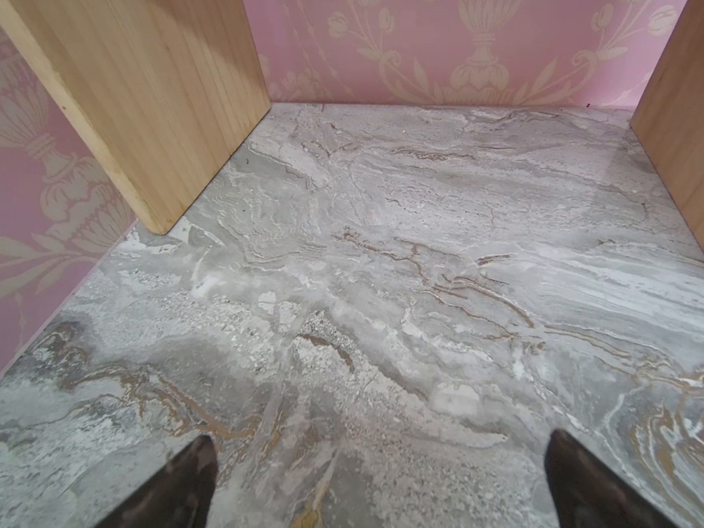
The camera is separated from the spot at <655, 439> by 14.0 cm.
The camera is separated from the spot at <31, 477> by 17.1 cm.
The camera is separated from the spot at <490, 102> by 38.5 cm.
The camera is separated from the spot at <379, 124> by 34.7 cm.
